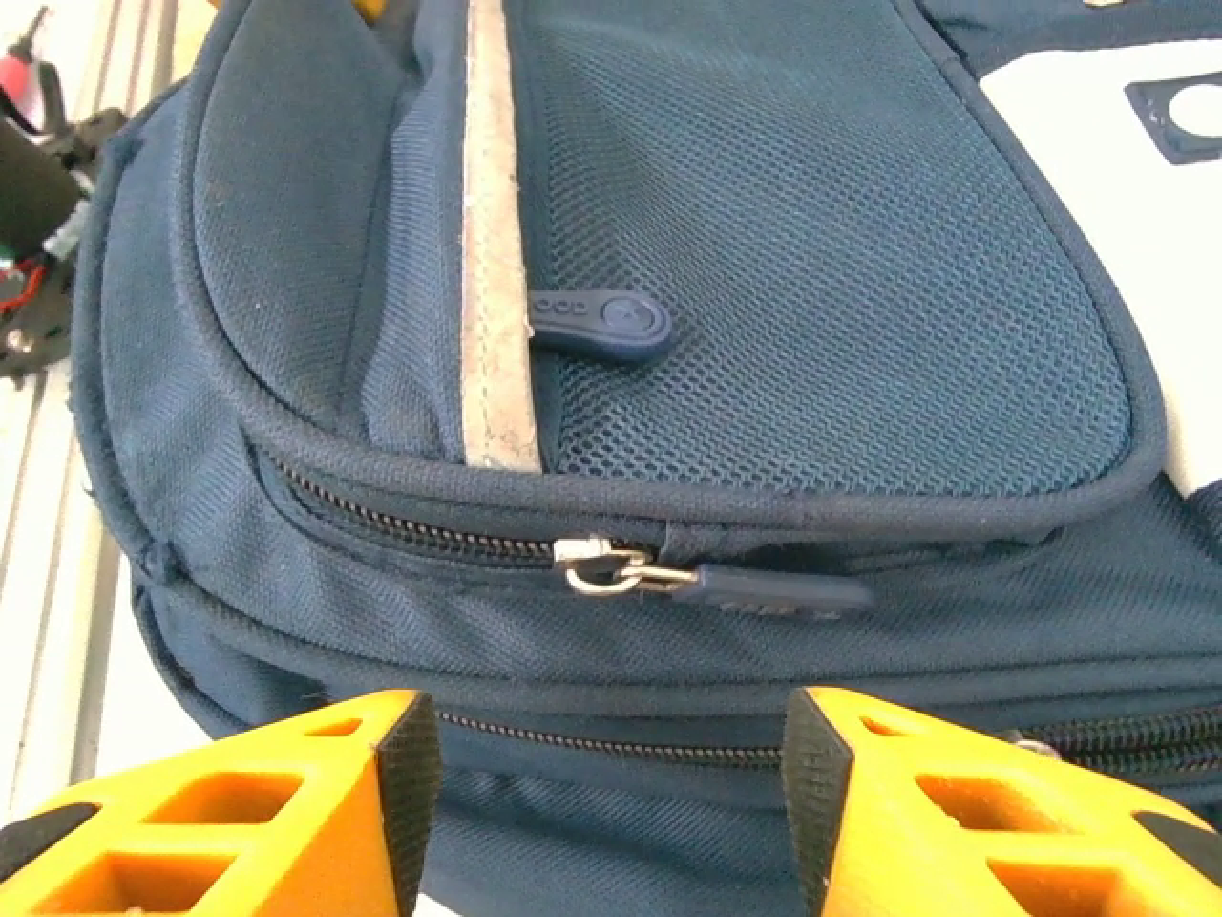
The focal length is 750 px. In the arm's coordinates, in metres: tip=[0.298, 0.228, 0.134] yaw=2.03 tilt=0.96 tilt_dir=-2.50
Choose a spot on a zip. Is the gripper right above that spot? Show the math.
Zip: at (1138, 749)
Spot straight below the gripper: (672, 755)
Error right in the image ≈ 0.076 m
Error up in the image ≈ 0.000 m
Image right, in the arm's axes = (cos(yaw), sin(yaw)) = (cos(2.03), sin(2.03)) = (-0.443, 0.896)
Image up, in the arm's axes = (-sin(yaw), cos(yaw)) = (-0.896, -0.443)
Move = error right × image right + error up × image up = 0.076 × (-0.443, 0.896) + 0.000 × (-0.896, -0.443) = (-0.034, 0.068) m
Target = tip + move = (0.298, 0.228) + (-0.034, 0.068) = (0.264, 0.296) m
Distance to move = √((-0.034)² + 0.068²) = 0.076 m
Lined up (within 0.02 m)? 0.076 ≥ 0.02, so no
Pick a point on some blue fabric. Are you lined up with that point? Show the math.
Blue fabric: at (270, 285)
Spot straight below the gripper: (672, 755)
Error right in the image ≈ -0.048 m
Error up in the image ≈ 0.063 m
Image right, in the arm's axes = (cos(yaw), sin(yaw)) = (cos(2.03), sin(2.03)) = (-0.443, 0.896)
Image up, in the arm's axes = (-sin(yaw), cos(yaw)) = (-0.896, -0.443)
Move = error right × image right + error up × image up = -0.048 × (-0.443, 0.896) + 0.063 × (-0.896, -0.443) = (-0.035, -0.071) m
Target = tip + move = (0.298, 0.228) + (-0.035, -0.071) = (0.263, 0.157) m
Distance to move = √((-0.035)² + (-0.071)²) = 0.079 m
Lined up (within 0.02 m)? 0.079 ≥ 0.02, so no
